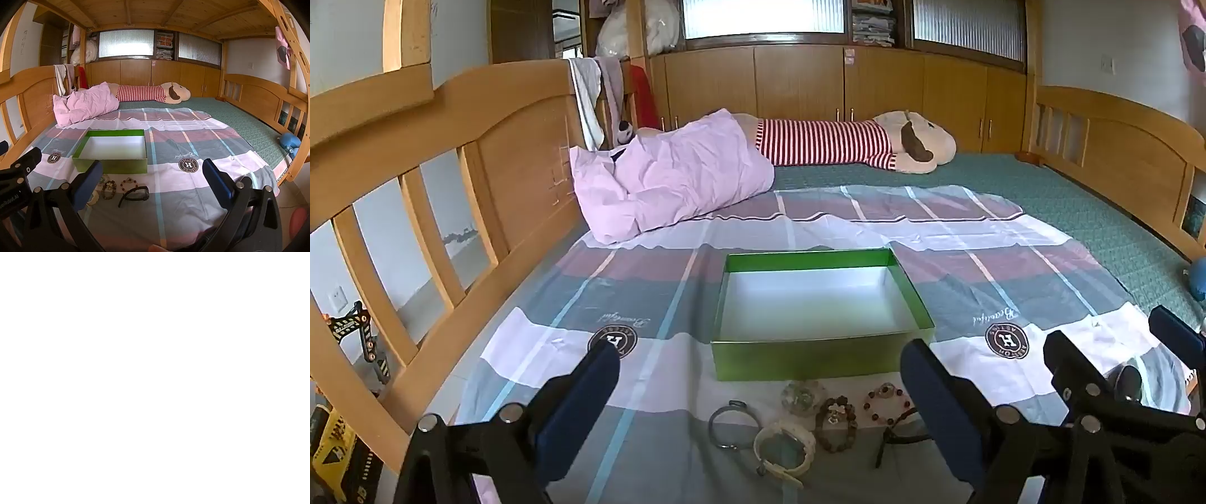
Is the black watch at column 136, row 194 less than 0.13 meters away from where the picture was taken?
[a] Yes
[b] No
[b] No
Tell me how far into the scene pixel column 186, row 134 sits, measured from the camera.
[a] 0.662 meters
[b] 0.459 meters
[a] 0.662 meters
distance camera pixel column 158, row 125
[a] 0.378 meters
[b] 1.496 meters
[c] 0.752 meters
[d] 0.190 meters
[c] 0.752 meters
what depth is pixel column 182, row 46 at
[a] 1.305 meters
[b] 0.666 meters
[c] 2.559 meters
[a] 1.305 meters
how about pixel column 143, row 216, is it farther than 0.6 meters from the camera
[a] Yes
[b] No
[b] No
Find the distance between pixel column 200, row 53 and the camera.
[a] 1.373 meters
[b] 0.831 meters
[a] 1.373 meters
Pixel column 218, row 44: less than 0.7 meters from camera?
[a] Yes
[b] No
[b] No
